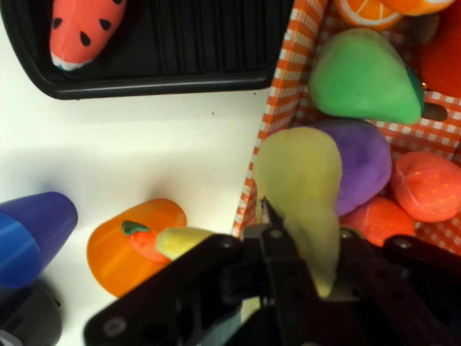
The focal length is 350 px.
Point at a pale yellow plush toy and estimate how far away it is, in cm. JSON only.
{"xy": [298, 168], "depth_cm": 14.6}
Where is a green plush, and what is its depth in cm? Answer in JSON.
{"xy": [360, 77], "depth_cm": 22.3}
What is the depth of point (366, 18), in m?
0.233
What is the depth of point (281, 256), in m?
0.107
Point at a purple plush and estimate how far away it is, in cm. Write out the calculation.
Position in the image: (366, 163)
Endpoints: (343, 120), (369, 199)
Span in pixels = √((369 - 343)² + (199 - 120)²) = 83 px
Real span ≈ 6.0 cm
Depth = focal length × real span / span in pixels = 350 × 6.0 / 83 = 25.3 cm
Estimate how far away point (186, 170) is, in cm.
34.2
